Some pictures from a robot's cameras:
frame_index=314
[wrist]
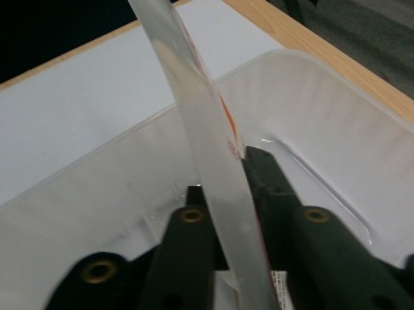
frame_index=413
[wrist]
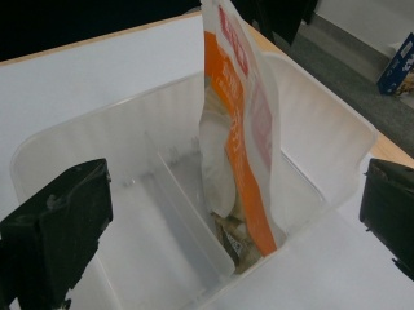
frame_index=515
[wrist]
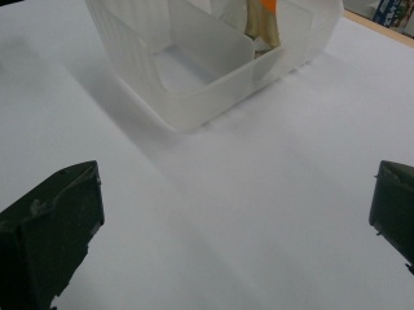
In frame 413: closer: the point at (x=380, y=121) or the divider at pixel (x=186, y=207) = The divider at pixel (x=186, y=207)
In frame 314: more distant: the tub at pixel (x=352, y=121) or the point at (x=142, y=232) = The point at (x=142, y=232)
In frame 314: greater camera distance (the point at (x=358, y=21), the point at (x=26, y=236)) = The point at (x=358, y=21)
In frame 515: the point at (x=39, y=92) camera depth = 29 centimeters
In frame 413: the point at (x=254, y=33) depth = 48 centimeters
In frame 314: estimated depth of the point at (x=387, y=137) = 16 centimeters
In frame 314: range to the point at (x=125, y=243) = 22 centimeters
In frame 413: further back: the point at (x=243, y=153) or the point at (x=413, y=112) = The point at (x=413, y=112)
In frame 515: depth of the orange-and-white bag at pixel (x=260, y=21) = 23 centimeters
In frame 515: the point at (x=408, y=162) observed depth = 23 centimeters
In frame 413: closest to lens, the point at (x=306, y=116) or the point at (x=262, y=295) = The point at (x=262, y=295)
